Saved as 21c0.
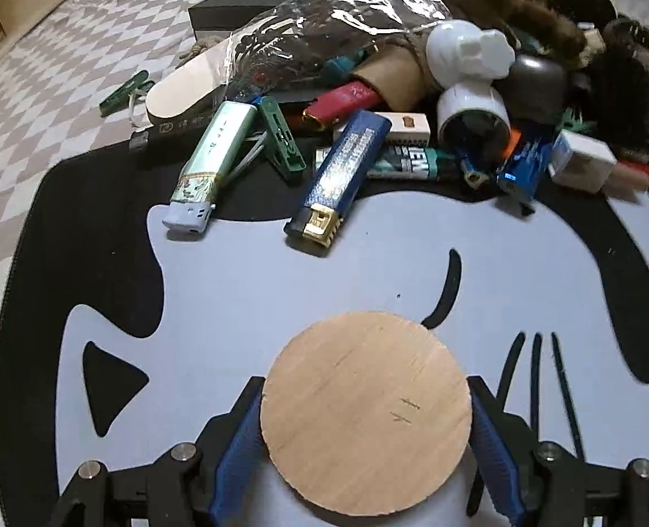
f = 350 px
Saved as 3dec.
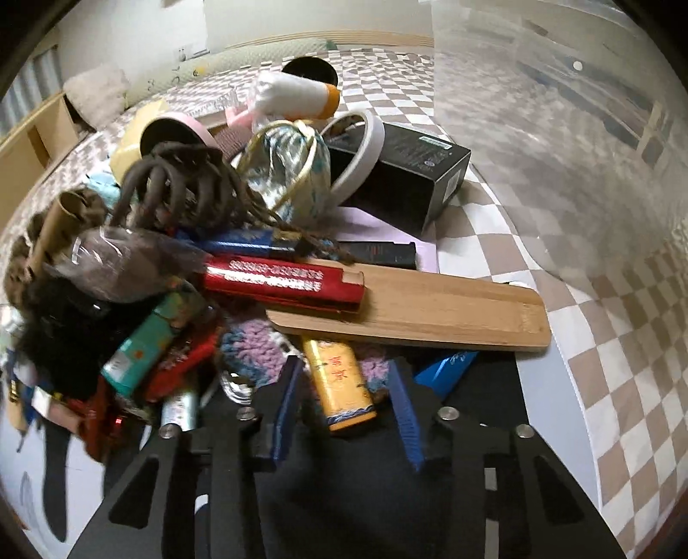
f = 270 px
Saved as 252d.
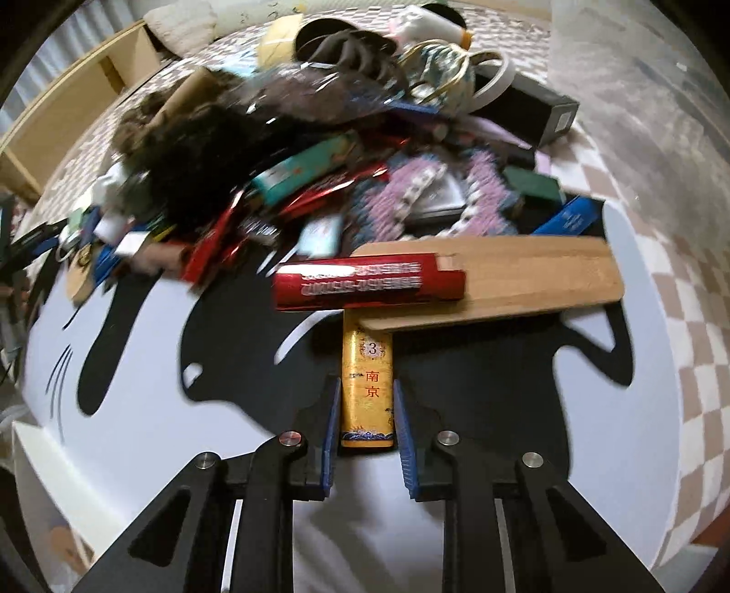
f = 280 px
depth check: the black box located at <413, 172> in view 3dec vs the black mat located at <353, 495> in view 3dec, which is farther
black box

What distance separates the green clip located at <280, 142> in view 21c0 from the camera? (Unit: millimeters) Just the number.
176

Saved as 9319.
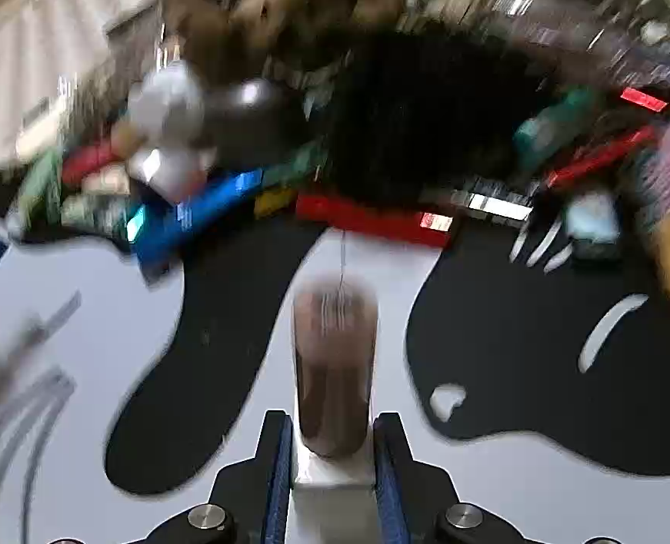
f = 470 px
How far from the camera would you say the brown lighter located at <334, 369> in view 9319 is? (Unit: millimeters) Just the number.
96

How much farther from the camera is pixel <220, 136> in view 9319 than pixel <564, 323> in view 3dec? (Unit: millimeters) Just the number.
104

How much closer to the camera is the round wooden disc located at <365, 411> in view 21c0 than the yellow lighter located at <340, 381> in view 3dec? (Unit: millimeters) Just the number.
24

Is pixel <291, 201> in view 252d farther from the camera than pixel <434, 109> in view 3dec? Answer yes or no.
no

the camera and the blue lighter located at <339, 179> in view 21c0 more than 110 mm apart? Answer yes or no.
yes

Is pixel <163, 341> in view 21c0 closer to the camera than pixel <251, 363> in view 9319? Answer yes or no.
yes

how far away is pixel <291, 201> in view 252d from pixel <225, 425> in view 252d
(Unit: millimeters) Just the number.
131

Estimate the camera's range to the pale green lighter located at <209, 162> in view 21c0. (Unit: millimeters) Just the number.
166

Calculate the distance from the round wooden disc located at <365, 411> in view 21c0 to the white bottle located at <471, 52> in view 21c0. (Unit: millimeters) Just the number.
182

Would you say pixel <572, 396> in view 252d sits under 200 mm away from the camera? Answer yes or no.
yes

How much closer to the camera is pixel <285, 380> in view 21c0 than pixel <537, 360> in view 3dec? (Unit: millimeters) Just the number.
28

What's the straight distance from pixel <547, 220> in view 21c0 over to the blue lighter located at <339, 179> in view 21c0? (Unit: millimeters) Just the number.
117

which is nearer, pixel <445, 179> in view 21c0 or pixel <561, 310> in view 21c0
pixel <561, 310> in view 21c0

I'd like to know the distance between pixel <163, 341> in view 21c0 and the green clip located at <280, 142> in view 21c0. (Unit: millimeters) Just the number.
114

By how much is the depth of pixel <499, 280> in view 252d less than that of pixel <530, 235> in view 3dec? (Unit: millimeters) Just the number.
59

